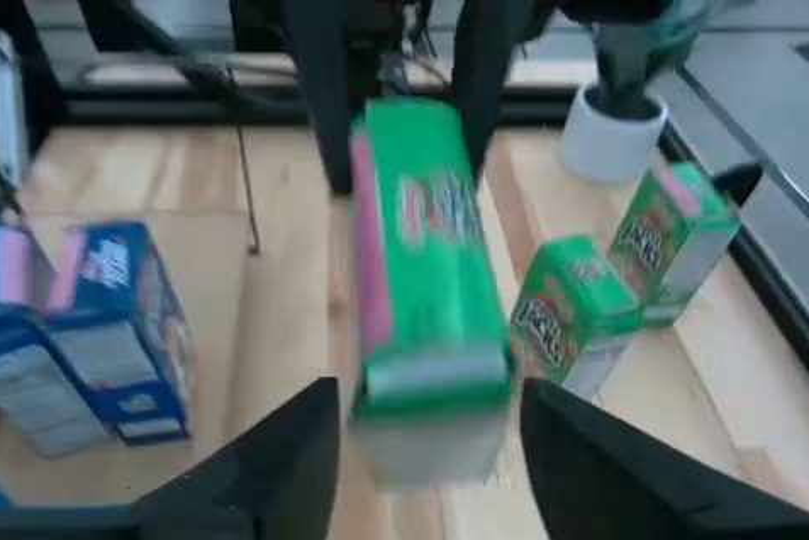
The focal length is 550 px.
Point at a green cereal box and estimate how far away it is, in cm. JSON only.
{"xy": [575, 320], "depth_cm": 34.8}
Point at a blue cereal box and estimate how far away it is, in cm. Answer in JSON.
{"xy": [116, 323], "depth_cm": 26.1}
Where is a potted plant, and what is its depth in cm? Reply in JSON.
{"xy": [618, 118], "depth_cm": 60.1}
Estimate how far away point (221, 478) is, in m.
0.07
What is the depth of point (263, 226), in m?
0.56
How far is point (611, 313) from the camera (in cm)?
33.2
